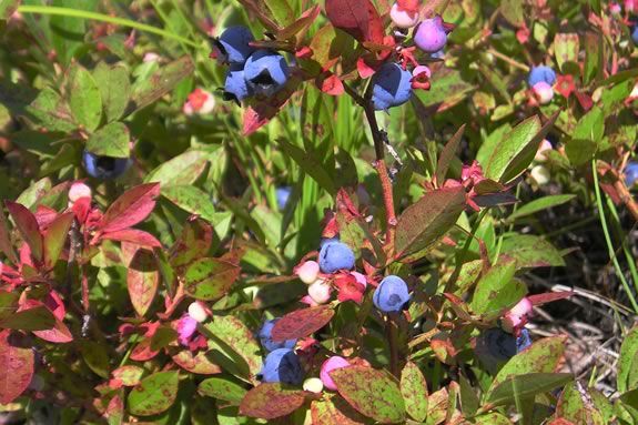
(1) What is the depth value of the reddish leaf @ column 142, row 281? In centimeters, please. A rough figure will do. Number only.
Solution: 32
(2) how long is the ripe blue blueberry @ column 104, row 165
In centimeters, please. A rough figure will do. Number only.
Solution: 1
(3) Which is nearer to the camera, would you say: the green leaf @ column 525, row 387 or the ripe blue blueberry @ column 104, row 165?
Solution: green leaf
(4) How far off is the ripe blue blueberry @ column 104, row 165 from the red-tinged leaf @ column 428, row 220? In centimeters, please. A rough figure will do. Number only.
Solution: 11
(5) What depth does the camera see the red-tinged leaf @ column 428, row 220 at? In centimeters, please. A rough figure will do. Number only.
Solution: 27
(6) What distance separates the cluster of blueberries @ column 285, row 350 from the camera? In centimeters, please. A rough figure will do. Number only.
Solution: 29
